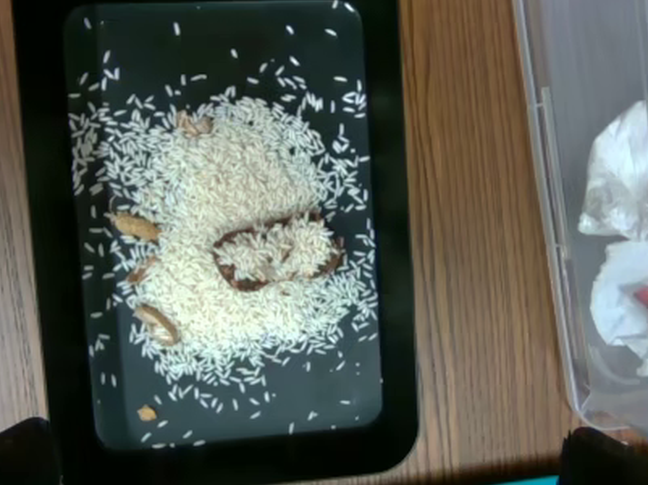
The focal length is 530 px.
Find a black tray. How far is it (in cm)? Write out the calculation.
Position in the image: (86, 13)
Edges: (32, 238), (406, 210)
Size in the image = √((406 - 32)² + (238 - 210)²) = 375 px
Actual size ≈ 21.0 cm
Depth = focal length · actual size / size in the image = 530 · 21.0 / 375 = 29.7 cm
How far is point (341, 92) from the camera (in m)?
0.30
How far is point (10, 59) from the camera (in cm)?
28.1
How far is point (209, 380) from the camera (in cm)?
30.0
